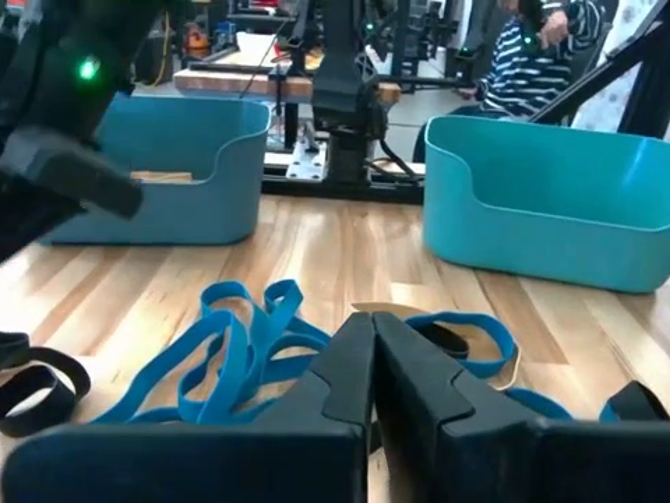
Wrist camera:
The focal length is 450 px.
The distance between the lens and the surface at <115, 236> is 45.4 cm.
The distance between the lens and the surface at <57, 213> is 25.0 cm.
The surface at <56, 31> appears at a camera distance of 23.0 cm.
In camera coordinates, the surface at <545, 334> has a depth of 37.9 cm.
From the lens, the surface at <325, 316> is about 38.3 cm away.
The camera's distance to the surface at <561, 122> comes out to 57.9 cm.
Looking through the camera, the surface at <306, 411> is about 6.0 cm away.
